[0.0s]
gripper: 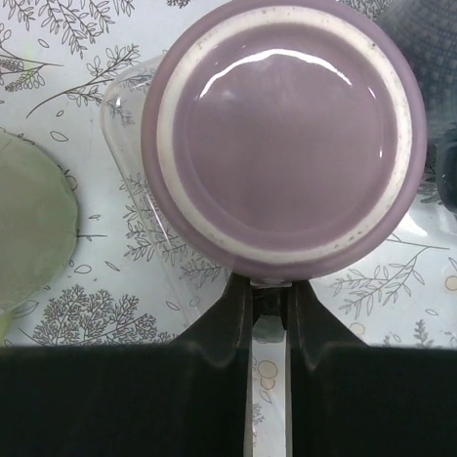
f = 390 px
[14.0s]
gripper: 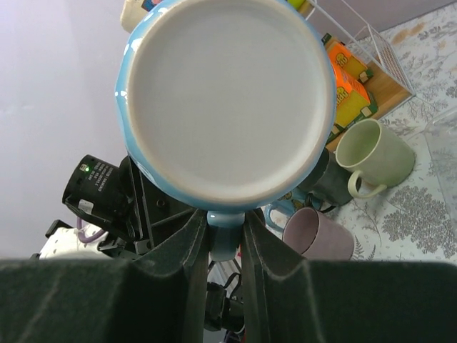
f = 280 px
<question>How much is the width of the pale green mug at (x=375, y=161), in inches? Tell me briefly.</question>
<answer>Close to 3.8 inches.</answer>
